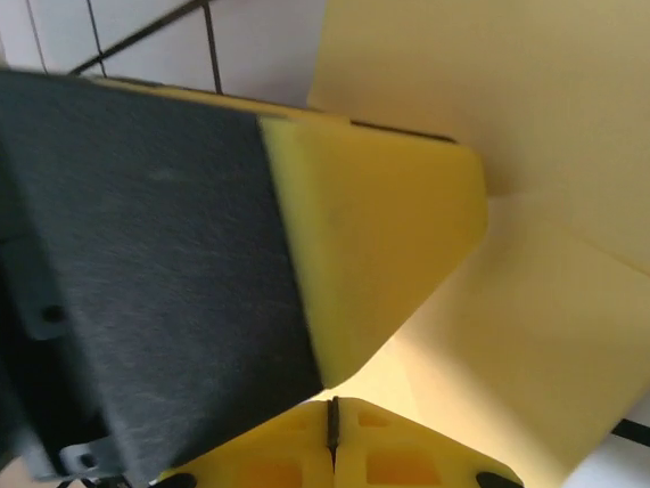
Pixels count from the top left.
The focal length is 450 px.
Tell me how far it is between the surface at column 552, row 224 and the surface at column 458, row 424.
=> Around 55 millimeters.
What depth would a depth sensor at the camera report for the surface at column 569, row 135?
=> It's 76 millimeters away.
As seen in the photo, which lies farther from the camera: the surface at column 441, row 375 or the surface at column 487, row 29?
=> The surface at column 441, row 375 is the farther one.
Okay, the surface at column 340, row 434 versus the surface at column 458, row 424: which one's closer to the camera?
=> It looks like the surface at column 340, row 434 is nearer.
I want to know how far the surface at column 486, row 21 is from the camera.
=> About 81 millimeters from the camera.
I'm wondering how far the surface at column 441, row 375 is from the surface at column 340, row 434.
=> Roughly 43 millimeters.
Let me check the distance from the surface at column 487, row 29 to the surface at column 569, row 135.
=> About 24 millimeters.
